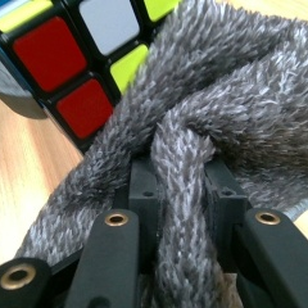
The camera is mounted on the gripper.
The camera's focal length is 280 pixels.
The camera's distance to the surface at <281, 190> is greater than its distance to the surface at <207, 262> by 2.8 centimeters.
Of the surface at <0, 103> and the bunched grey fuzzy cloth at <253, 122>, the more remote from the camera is the surface at <0, 103>.
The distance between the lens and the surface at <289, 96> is 7.7 centimeters.
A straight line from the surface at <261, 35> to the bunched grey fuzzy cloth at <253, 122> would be 2.6 centimeters long.
